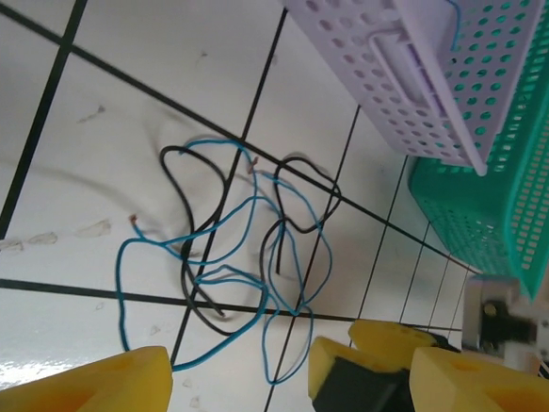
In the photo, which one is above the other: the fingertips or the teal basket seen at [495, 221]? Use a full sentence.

In the photo, the teal basket seen at [495, 221] is above the fingertips.

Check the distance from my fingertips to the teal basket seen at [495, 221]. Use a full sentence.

From the fingertips, the distance to the teal basket seen at [495, 221] comes to 26.8 centimetres.

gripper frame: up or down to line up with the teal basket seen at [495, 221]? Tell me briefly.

Go down.

